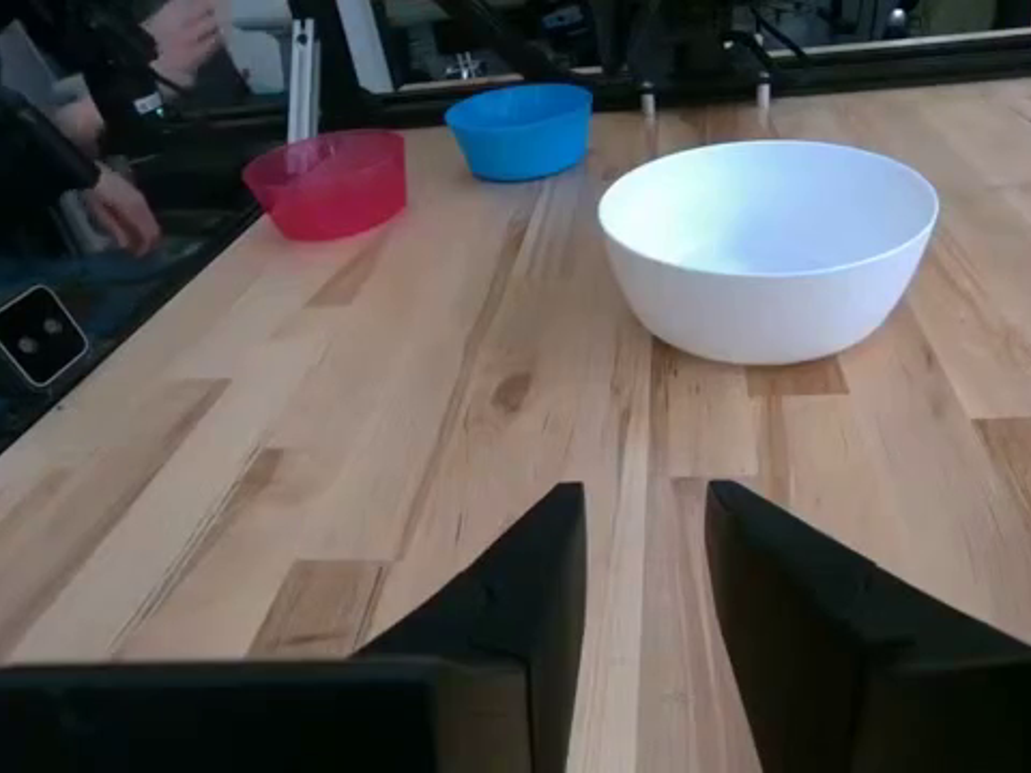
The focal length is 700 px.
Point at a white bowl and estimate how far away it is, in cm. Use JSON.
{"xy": [770, 232], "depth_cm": 40.0}
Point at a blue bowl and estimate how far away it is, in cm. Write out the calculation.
Position in the image: (520, 140)
Edge pixels: (457, 142), (589, 123)
Size in pixels = sqrt((589 - 457)**2 + (142 - 123)**2) = 133 px
Physical size ~ 10.6 cm
Distance = focal length * physical size / size in pixels = 700 * 10.6 / 133 = 55.8 cm
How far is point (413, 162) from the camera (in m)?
0.627
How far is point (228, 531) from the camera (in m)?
0.281
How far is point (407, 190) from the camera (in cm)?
56.9
